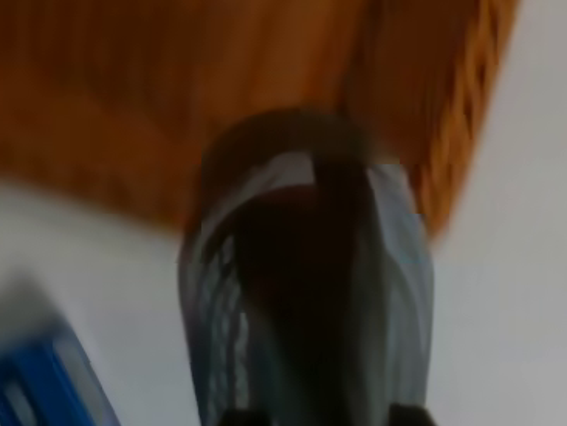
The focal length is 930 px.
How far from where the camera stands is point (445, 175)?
267 mm

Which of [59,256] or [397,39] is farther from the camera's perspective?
[59,256]

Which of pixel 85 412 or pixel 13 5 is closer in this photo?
pixel 85 412

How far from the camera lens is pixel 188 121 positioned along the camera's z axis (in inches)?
13.62

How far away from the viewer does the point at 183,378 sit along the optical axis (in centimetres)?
35.6

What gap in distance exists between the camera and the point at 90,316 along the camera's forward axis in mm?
356

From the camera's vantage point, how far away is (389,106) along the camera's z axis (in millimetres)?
300

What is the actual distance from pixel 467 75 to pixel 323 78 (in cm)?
9.0

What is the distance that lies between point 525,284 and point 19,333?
0.637 ft

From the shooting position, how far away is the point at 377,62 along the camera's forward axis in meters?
0.32

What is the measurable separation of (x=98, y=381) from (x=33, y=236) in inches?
2.42

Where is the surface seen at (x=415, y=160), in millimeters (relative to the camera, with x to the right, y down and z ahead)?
(38, -15, 270)

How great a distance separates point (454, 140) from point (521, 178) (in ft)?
0.33

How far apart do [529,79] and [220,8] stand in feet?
0.39

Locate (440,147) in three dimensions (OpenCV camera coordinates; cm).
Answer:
(4.4, -1.8, 26.4)

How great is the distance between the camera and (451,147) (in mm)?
265

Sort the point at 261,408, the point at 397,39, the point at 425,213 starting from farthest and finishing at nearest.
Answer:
1. the point at 397,39
2. the point at 425,213
3. the point at 261,408

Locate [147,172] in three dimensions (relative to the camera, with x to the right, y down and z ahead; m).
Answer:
(-0.041, -0.012, 0.286)

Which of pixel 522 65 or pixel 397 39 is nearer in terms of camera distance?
pixel 397 39

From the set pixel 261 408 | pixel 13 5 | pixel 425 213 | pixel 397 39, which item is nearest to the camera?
pixel 261 408

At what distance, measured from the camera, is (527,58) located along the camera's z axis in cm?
35.6

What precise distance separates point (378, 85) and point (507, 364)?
0.12m

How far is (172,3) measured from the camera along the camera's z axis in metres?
0.34
